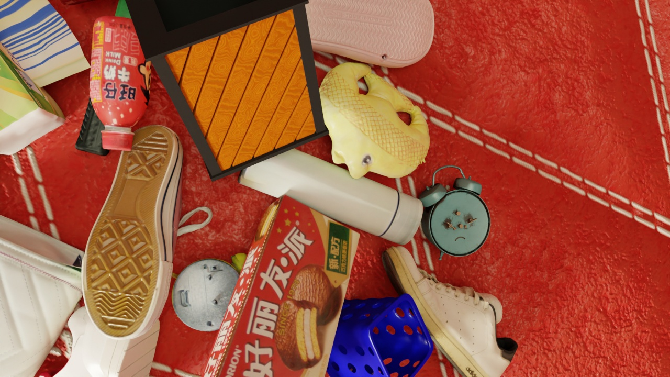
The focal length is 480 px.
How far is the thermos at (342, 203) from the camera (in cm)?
60.4
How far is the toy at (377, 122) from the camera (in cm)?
61.0
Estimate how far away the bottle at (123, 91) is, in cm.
52.2
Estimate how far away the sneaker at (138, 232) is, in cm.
54.5
